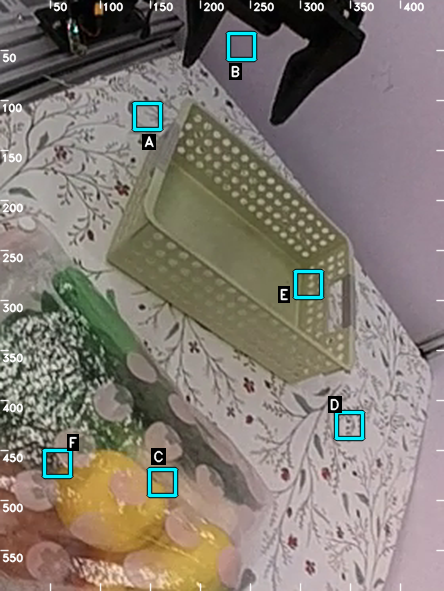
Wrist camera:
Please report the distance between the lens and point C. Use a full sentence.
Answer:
The photo places point C at a depth of 331mm.
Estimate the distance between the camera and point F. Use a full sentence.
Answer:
The depth of point F is 295mm.
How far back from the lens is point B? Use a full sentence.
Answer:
Point B is at a depth of 807mm.
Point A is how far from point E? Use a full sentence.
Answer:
The segment joining point E and point A has a length of 300mm.
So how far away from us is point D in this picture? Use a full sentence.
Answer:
In this image, the depth of point D is roughly 679mm.
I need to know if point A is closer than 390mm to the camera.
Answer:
no
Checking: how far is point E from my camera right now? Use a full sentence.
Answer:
In camera coordinates, point E has a depth of 707mm.
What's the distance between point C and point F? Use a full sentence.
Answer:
From point C to point F it is 71mm.
